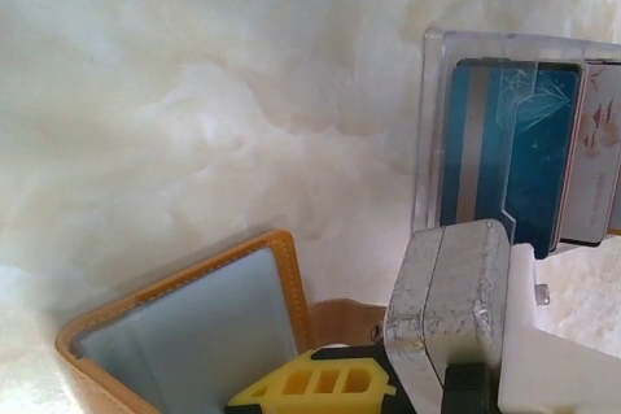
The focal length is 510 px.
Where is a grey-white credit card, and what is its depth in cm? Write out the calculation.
Location: (603, 122)
Opposite edges: (583, 244), (613, 63)
Size in pixels = √((613 - 583)² + (244 - 63)²) = 183 px
Physical size ≈ 8.7 cm
Distance = focal length · physical size / size in pixels = 510 · 8.7 / 183 = 24.2 cm
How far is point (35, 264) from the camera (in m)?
0.134
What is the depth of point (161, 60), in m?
0.144
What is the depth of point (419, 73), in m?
0.227
